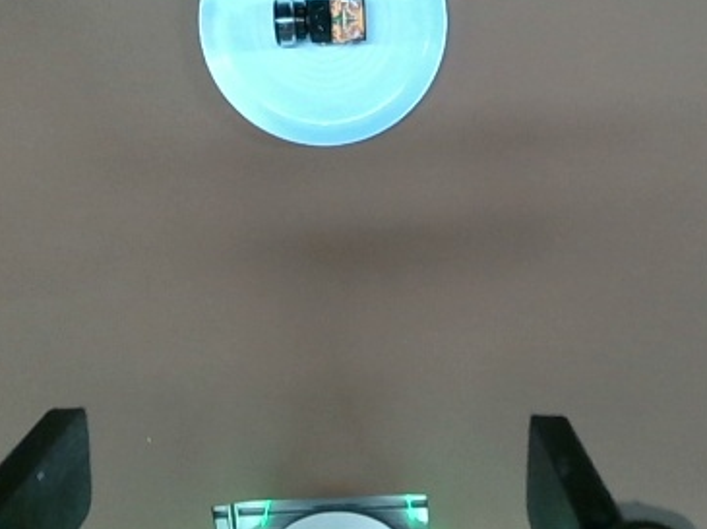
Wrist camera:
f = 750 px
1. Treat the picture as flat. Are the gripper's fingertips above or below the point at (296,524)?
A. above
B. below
A
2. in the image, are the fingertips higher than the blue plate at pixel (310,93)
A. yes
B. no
B
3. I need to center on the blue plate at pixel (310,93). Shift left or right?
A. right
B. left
B
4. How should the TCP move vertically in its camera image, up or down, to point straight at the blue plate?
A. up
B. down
A
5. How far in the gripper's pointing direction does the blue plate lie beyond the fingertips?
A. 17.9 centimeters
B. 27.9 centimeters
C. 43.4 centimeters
C
